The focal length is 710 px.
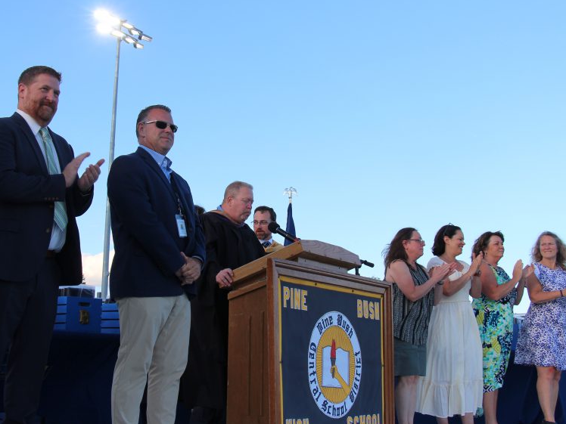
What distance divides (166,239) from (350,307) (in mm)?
1089

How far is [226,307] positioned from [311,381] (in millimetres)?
1304

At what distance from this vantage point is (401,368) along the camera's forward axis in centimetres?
517

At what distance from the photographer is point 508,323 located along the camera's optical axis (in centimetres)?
624

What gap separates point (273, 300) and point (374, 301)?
102cm

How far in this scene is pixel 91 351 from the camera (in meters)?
5.11

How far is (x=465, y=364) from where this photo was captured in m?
5.67

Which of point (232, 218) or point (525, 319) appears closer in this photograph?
point (232, 218)

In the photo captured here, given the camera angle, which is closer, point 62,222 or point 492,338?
point 62,222

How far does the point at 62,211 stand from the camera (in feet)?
10.4

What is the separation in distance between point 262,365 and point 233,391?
0.31m

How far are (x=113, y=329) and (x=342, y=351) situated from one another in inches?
74.2

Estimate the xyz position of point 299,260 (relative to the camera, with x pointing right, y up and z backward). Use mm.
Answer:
(81, -244, -3607)

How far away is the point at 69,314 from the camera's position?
4.77 meters

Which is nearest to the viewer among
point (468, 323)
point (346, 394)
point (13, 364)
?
point (13, 364)

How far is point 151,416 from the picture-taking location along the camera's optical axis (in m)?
3.49

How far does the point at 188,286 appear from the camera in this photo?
3.63m

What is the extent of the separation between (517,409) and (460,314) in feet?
5.39

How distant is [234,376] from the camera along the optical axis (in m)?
3.69

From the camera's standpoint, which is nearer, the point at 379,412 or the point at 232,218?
the point at 379,412

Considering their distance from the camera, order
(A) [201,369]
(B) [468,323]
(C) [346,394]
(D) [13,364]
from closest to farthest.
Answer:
(D) [13,364]
(C) [346,394]
(A) [201,369]
(B) [468,323]

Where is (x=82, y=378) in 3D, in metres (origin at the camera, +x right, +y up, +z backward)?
(-1.42, -1.18, -5.03)

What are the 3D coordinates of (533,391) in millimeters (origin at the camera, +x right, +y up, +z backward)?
(2346, -1686, -6831)
